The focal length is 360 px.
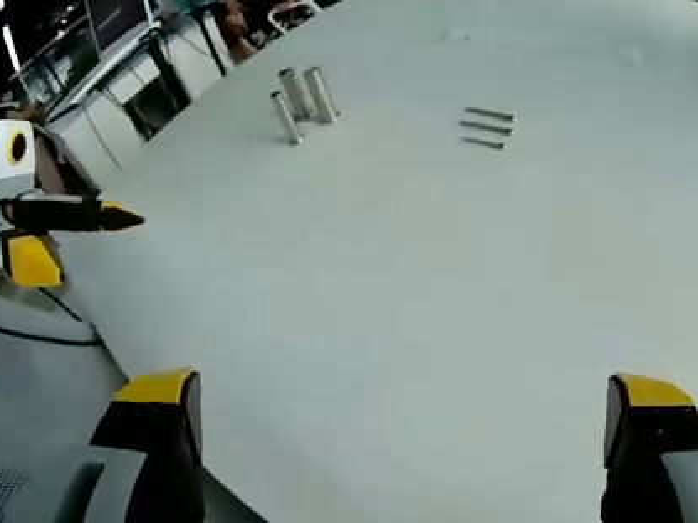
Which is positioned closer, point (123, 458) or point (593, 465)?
point (593, 465)

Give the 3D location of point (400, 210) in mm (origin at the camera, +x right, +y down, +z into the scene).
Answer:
(39, -39, 266)

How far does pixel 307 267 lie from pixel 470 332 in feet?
0.413

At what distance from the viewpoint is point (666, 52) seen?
28.7cm

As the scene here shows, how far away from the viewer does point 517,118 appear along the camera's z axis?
0.289 metres

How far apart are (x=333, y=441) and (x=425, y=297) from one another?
10.4 cm

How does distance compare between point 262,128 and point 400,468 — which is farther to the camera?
point 262,128

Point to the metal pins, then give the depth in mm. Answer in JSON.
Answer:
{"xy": [294, 98], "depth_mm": 382}

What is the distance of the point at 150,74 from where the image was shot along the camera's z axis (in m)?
1.680

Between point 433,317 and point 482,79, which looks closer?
point 433,317

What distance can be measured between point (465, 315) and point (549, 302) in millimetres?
52

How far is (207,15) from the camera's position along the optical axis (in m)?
1.598

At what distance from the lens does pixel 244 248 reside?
0.296 m

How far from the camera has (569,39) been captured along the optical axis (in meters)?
0.363

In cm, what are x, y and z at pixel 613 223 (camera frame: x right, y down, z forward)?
(18.1, -2.2, 19.5)

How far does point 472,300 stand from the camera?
205 mm

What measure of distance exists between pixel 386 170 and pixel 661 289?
23.6cm

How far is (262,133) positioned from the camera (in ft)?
1.357
